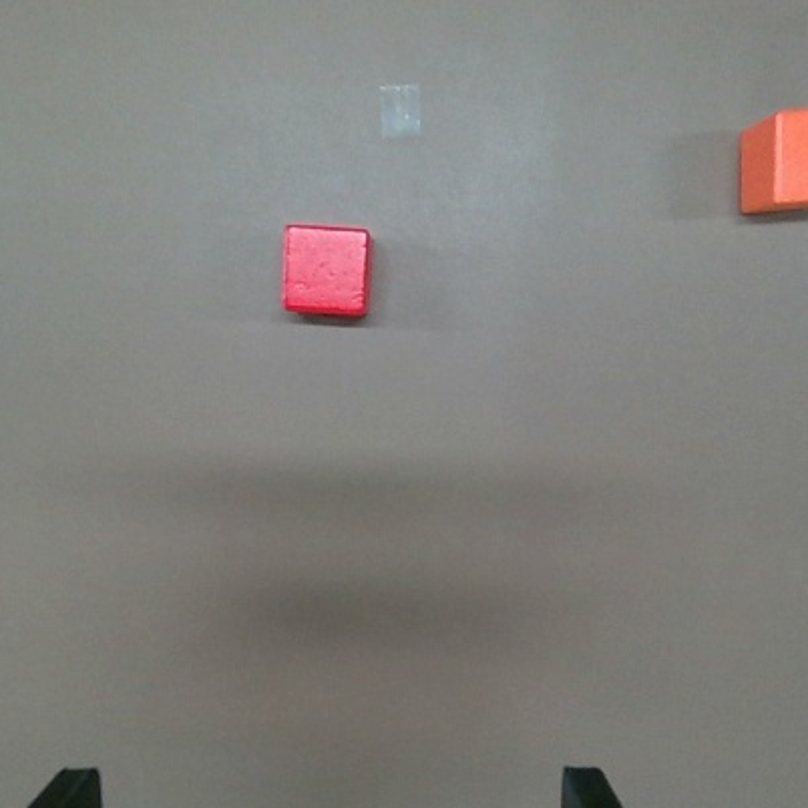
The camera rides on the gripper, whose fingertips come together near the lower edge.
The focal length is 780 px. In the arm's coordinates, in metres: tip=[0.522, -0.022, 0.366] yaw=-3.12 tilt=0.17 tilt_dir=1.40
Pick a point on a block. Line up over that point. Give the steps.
Block: pixel (802, 155)
Going straight down, the gripper lands at: (384, 442)
Offset right in the picture ≈ 0.242 m
Offset up in the picture ≈ 0.170 m
Picture right, in the arm's axes = (cos(yaw), sin(yaw)) = (cos(-3.12), sin(-3.12)) = (-1.000, -0.022)
Picture up, in the arm's axes = (-sin(yaw), cos(yaw)) = (0.022, -1.000)
Move = offset right × picture right + offset up × picture up = 0.242 × (-1.000, -0.022) + 0.170 × (0.022, -1.000) = (-0.238, -0.175) m
Target = tip + move = (0.522, -0.022) + (-0.238, -0.175) = (0.284, -0.197) m
Distance to move = √((-0.238)² + (-0.175)²) = 0.295 m
Already lined up (within 0.02 m)? 0.295 ≥ 0.02, so no
